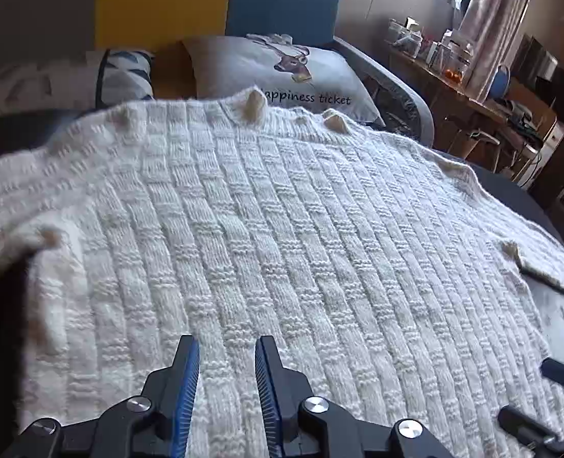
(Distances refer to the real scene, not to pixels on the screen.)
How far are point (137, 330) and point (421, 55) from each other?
61.83 inches

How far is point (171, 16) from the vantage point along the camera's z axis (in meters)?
0.687

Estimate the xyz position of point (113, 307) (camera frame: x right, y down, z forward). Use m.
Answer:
(-0.082, 0.038, 0.134)

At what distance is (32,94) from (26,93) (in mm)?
15

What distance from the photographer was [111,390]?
0.106 metres

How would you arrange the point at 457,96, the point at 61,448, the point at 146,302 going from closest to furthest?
1. the point at 61,448
2. the point at 146,302
3. the point at 457,96

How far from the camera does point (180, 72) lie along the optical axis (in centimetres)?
71.5

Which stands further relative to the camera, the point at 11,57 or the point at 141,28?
the point at 141,28

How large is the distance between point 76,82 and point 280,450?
2.209ft

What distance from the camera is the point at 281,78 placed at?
674mm

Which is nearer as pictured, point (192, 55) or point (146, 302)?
point (146, 302)

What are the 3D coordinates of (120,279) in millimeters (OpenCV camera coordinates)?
(-83, 25, 144)

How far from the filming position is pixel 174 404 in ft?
0.230

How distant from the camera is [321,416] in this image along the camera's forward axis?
71 millimetres

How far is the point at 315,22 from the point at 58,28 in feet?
2.480

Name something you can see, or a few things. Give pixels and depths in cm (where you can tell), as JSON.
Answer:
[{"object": "cluttered desk", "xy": [459, 76], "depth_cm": 104.8}, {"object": "cream knitted sweater", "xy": [284, 236]}]

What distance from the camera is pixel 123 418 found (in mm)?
61

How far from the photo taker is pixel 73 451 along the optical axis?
0.048 metres
